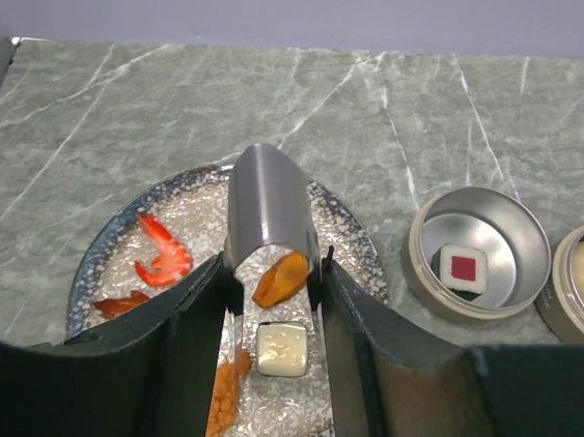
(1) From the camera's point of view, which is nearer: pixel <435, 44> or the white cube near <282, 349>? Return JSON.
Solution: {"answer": "white cube near <282, 349>"}
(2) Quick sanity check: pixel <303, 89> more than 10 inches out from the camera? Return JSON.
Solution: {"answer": true}
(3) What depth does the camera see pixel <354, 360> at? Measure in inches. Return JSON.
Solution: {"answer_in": 3}
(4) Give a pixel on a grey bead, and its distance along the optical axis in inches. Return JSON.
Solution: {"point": null, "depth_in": null}
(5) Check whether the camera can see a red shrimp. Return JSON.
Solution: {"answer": true}
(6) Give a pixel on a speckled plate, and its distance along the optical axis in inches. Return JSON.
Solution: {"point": [116, 238], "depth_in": 15}
